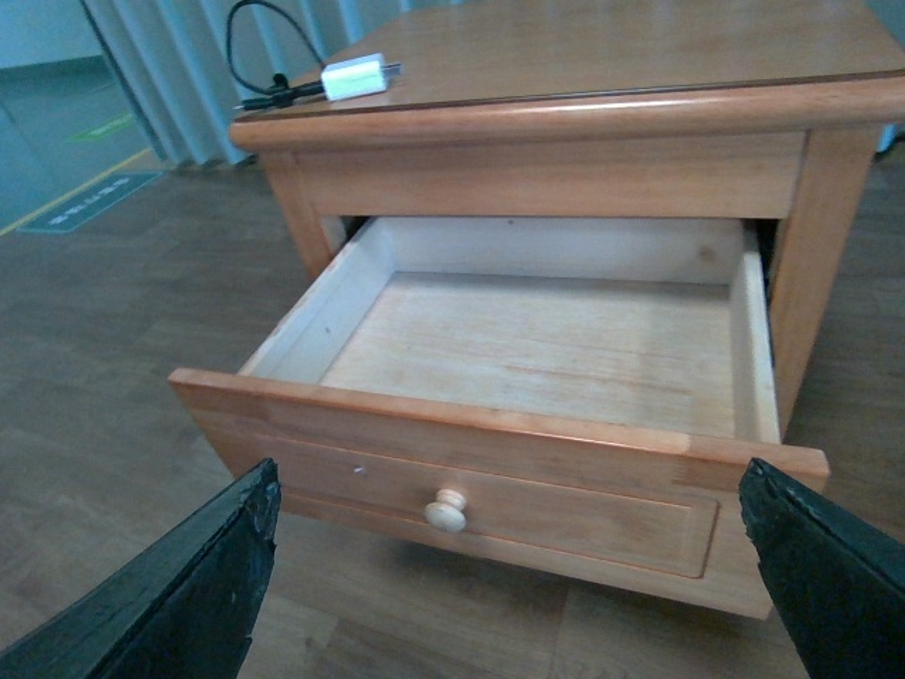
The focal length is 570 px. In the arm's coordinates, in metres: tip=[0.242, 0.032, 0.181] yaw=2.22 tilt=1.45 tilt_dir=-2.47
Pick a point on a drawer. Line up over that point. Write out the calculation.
Drawer: at (494, 473)
Going straight down, the gripper lands: below the picture
Offset right in the picture: about -0.017 m
Offset up in the picture: about 0.141 m
Picture right, in the arm's axes = (cos(yaw), sin(yaw)) = (cos(2.22), sin(2.22)) = (-0.605, 0.797)
Picture up, in the arm's axes = (-sin(yaw), cos(yaw)) = (-0.797, -0.605)
Move = offset right * picture right + offset up * picture up = -0.017 * (-0.605, 0.797) + 0.141 * (-0.797, -0.605) = (-0.102, -0.099) m
Goal = tip + move = (0.242, 0.032) + (-0.102, -0.099) = (0.140, -0.067) m
Distance to move = sqrt((-0.102)^2 + (-0.099)^2) = 0.142 m
Lined up to begin with (within 0.02 m)? 0.142 >= 0.02, so no
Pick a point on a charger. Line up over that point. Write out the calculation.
Charger: at (352, 77)
Going straight down, the gripper lands: below the picture
Offset right in the picture: about -0.091 m
Offset up in the picture: about 0.418 m
Picture right, in the arm's axes = (cos(yaw), sin(yaw)) = (cos(2.22), sin(2.22)) = (-0.605, 0.797)
Picture up, in the arm's axes = (-sin(yaw), cos(yaw)) = (-0.797, -0.605)
Move = offset right * picture right + offset up * picture up = -0.091 * (-0.605, 0.797) + 0.418 * (-0.797, -0.605) = (-0.278, -0.325) m
Goal = tip + move = (0.242, 0.032) + (-0.278, -0.325) = (-0.036, -0.293) m
Distance to move = sqrt((-0.278)^2 + (-0.325)^2) = 0.428 m
Lined up to begin with (within 0.02 m)? 0.428 >= 0.02, so no
